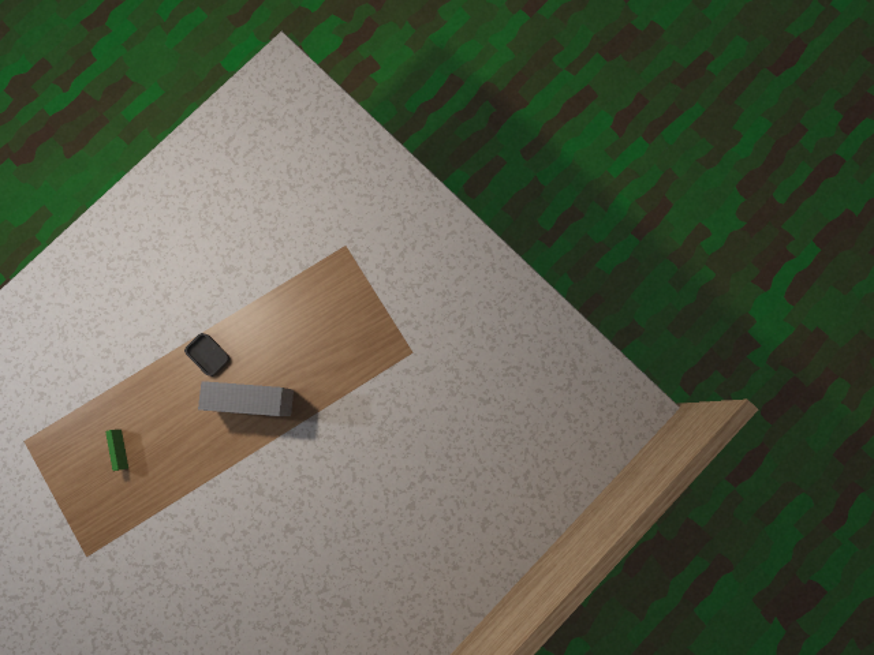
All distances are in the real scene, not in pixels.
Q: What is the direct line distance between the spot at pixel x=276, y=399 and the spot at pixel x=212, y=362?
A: 17 centimetres
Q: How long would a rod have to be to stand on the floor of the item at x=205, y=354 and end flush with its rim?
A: 1 centimetre
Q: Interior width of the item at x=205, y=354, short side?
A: 4 centimetres
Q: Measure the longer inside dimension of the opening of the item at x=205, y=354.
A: 6 centimetres
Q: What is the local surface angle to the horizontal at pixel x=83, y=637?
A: 0°
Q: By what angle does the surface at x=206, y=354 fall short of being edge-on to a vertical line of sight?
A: 89°
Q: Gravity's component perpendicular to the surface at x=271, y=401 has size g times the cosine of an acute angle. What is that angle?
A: 0°
